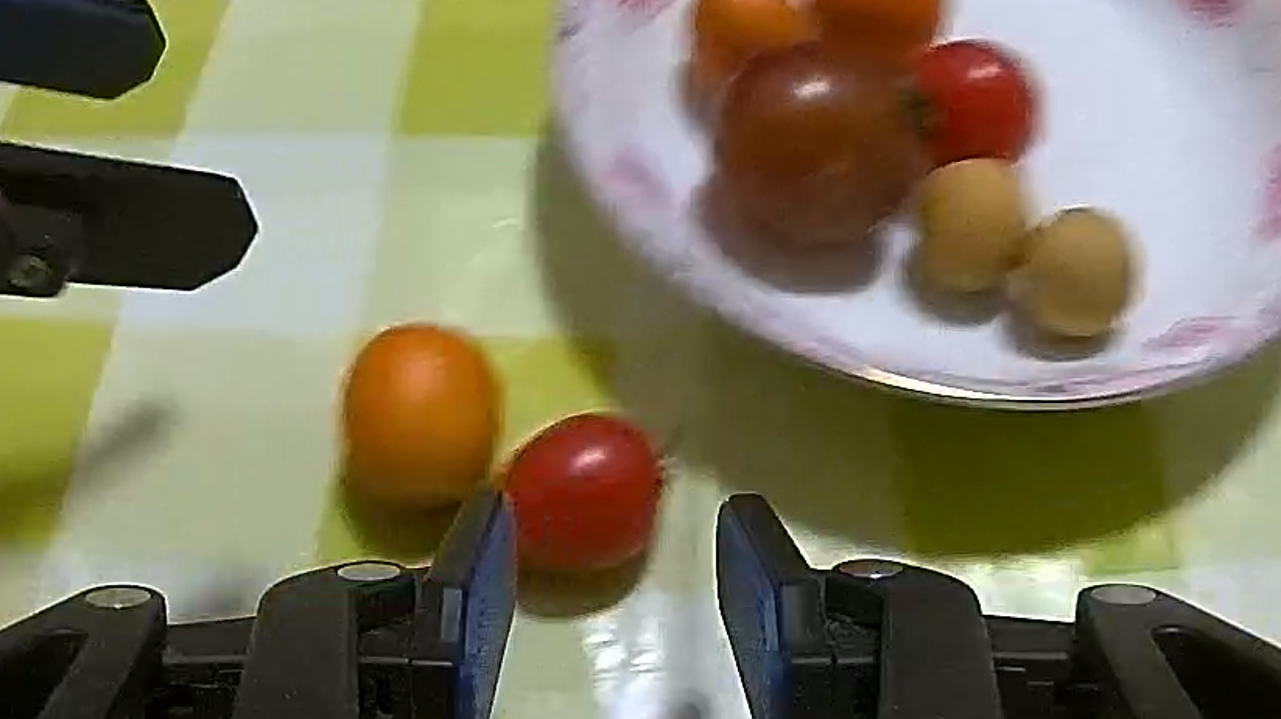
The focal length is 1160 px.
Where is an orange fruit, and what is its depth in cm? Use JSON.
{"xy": [417, 414], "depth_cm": 20.0}
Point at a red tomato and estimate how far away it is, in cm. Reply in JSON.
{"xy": [578, 489], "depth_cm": 19.2}
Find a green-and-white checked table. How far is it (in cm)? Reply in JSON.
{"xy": [338, 14], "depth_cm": 29.9}
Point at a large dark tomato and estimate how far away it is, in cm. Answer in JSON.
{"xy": [811, 126], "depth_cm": 21.7}
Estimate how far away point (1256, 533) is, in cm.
19.8
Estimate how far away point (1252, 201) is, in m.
0.23
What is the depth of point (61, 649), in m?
0.08
